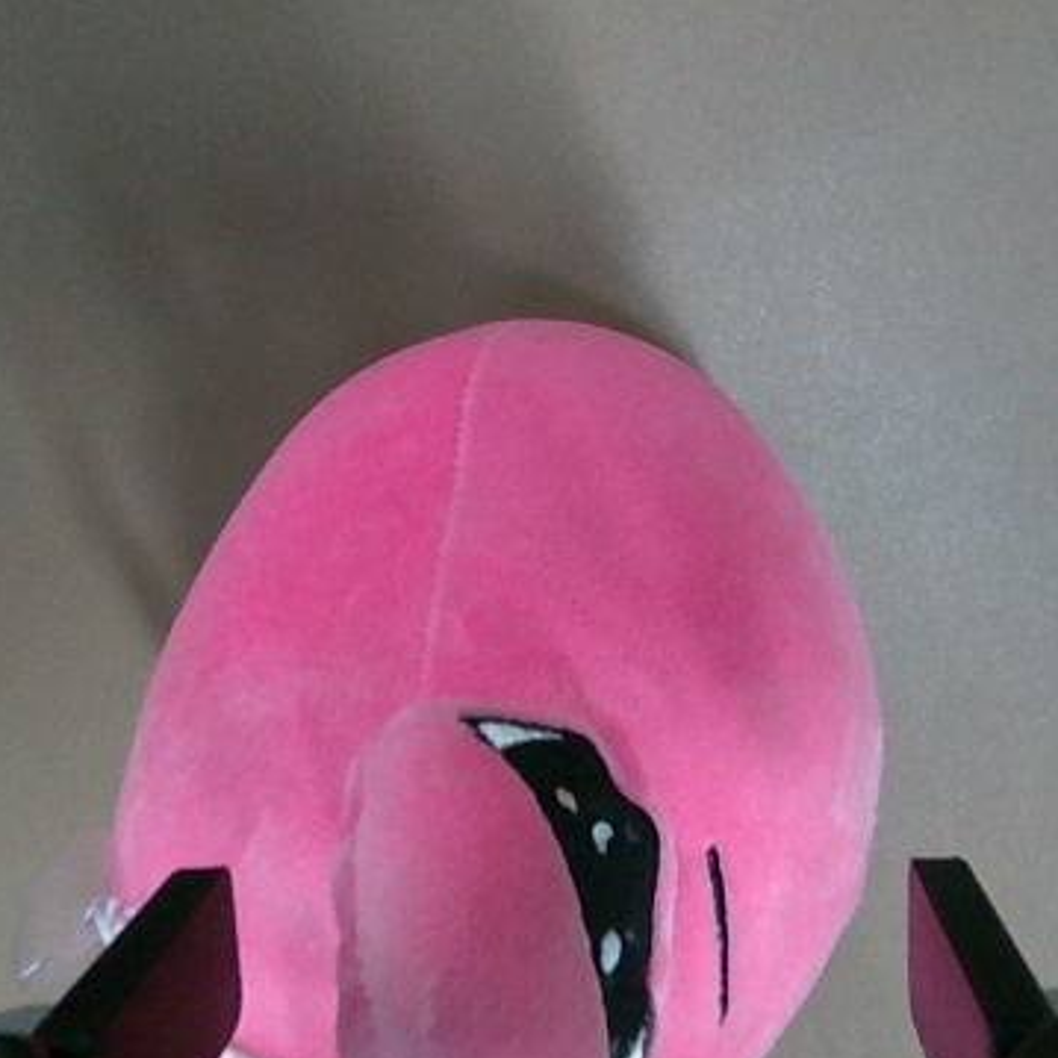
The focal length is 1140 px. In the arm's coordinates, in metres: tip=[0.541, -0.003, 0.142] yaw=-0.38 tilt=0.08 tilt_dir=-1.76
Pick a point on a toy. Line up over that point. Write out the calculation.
Toy: pixel (508, 720)
Spot straight below the gripper: (574, 882)
Gap right in the picture ≈ -0.008 m
Gap up in the picture ≈ 0.026 m
Picture right, in the arm's axes = (cos(yaw), sin(yaw)) = (cos(-0.38), sin(-0.38)) = (0.929, -0.371)
Picture up, in the arm's axes = (-sin(yaw), cos(yaw)) = (0.371, 0.929)
Move = gap right × picture right + gap up × picture up = -0.008 × (0.929, -0.371) + 0.026 × (0.371, 0.929) = (0.002, 0.027) m
Goal = tip + move = (0.541, -0.003) + (0.002, 0.027) = (0.543, 0.024) m
Length of the move = √(0.002² + 0.027²) = 0.027 m
Already lined up (within 0.02 m)? 0.027 ≥ 0.02, so no
